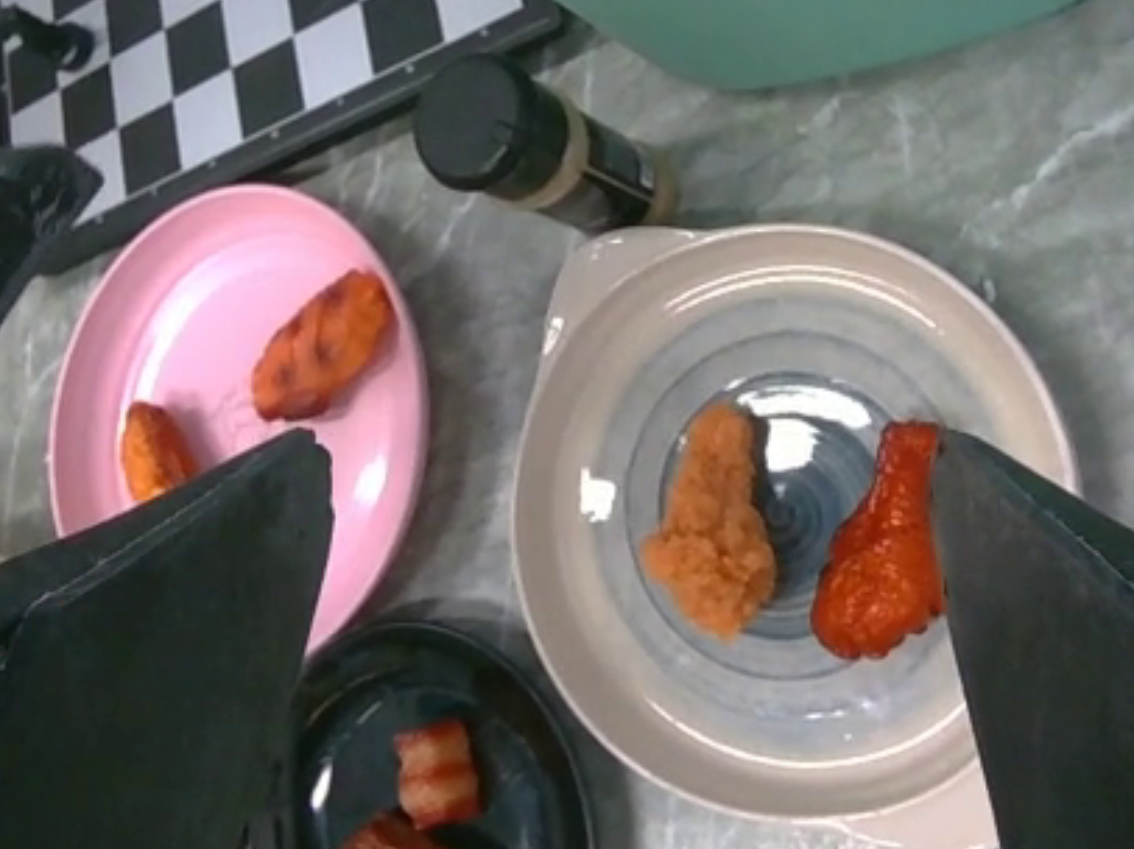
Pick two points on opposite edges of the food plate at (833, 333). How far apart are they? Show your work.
True span: about 18.4 cm
Opposite edges: (724, 809), (849, 233)
Span in the image = sqrt((849 - 724)^2 + (809 - 233)^2) = 589 px
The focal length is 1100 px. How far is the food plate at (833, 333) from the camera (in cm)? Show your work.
Distance = focal length * true span / span in the image = 1100 * 18.4 / 589 = 34.4 cm
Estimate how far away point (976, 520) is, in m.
0.126
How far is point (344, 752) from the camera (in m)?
0.414
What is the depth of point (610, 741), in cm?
35.4
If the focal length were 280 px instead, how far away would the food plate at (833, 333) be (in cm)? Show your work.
Distance = focal length * true span / span in the image = 280 * 18.4 / 589 = 8.7 cm
